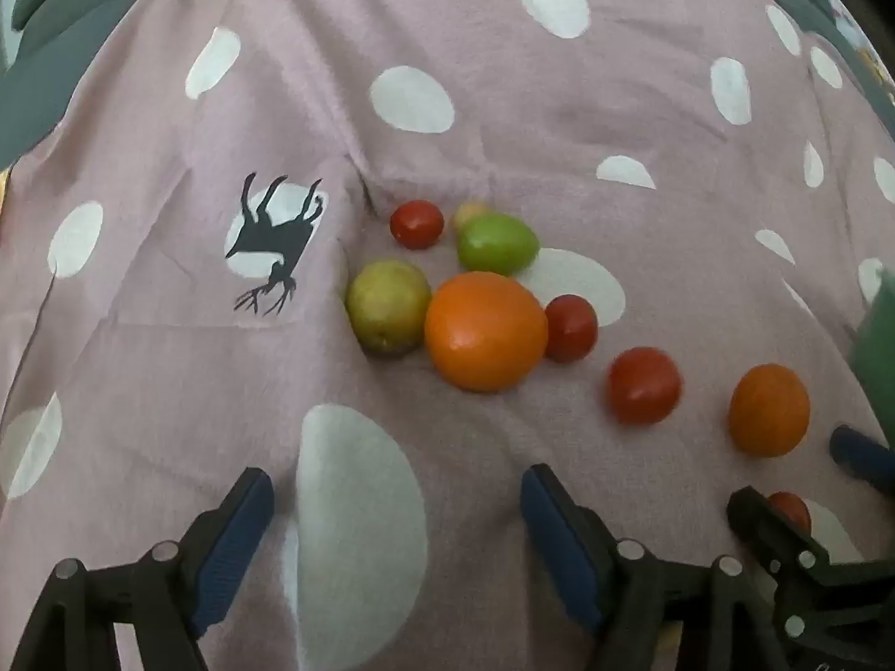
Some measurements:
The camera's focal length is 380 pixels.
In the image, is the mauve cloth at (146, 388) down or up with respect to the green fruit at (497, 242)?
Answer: down
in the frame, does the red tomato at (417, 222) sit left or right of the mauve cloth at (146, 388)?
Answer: right
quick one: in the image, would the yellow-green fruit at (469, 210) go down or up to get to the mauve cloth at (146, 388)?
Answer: down
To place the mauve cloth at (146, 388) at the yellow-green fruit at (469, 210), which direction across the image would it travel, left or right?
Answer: right
